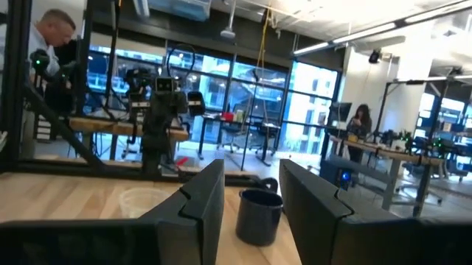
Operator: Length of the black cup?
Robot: Approx. 12.1 cm
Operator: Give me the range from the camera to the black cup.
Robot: Approx. 48.0 cm
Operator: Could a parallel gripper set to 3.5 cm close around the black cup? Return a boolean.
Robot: False
